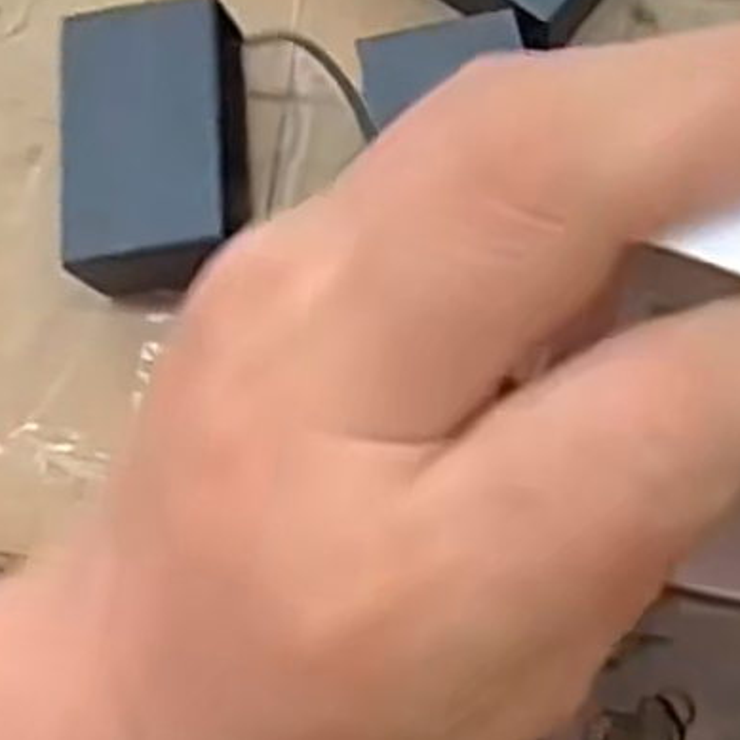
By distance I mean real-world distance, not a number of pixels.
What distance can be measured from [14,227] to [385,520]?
0.137 m

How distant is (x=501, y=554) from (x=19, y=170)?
0.153 m

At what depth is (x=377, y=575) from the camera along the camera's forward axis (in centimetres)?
13.4

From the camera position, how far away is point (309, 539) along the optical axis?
0.450ft

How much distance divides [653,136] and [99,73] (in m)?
0.133

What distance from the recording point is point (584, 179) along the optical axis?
12.6 cm

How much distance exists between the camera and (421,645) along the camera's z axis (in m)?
0.135

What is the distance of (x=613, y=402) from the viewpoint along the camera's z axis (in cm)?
12.9

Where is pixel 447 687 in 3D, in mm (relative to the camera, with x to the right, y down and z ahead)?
(8, 32, 137)

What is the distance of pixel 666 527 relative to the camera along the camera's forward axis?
13.0cm

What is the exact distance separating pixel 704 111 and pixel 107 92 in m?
0.133

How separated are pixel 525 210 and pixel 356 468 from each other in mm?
32

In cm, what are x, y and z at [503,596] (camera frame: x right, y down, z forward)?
(1.3, 2.2, 13.2)

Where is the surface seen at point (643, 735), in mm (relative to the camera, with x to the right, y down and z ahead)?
(78, 104, 384)

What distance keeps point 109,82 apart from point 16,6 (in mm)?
40

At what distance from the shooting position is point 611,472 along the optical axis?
12.8 cm

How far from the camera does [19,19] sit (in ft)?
0.846

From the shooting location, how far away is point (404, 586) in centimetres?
13.3
